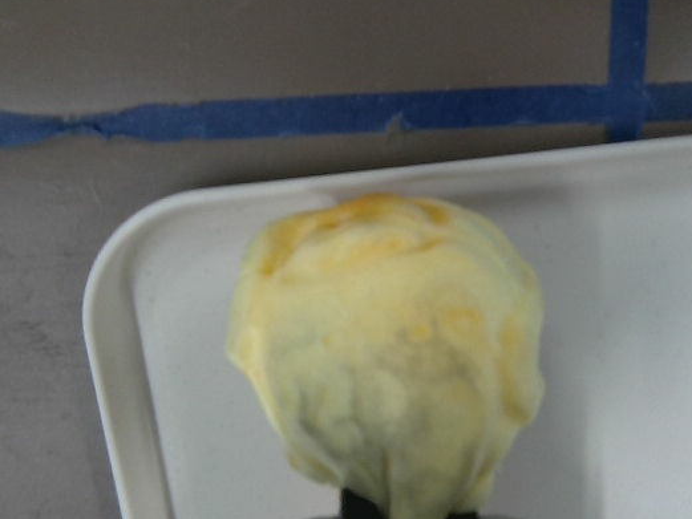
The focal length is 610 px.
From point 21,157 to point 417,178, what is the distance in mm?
104

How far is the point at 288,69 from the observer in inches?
6.29

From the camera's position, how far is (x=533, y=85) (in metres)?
0.162

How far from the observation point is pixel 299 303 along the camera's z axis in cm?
13.6

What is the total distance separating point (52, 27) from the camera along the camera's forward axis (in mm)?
157

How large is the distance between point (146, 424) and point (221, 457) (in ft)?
0.077

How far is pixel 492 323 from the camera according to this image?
134 millimetres

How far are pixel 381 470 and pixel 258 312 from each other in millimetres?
44

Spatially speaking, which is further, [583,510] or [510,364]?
[583,510]

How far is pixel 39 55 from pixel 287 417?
0.111m

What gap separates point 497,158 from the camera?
0.161 metres

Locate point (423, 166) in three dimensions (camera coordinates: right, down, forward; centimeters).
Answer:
(2.0, -2.5, 16.2)

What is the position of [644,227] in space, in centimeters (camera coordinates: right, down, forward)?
(8.3, -0.9, 16.8)

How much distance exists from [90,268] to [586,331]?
14.0cm

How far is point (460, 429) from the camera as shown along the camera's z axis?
0.412ft

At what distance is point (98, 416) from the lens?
7.00 inches

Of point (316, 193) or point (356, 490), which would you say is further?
point (316, 193)

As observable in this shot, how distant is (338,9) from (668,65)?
3.49 inches

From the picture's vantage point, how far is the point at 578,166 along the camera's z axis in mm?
164

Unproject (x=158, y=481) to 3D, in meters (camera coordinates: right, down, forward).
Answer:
(-0.055, 0.065, 0.181)

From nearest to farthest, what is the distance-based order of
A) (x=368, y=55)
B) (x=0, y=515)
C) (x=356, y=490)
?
(x=356, y=490) → (x=368, y=55) → (x=0, y=515)

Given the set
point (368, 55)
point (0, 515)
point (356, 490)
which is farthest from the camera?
point (0, 515)

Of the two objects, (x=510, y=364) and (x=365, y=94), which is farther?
(x=365, y=94)
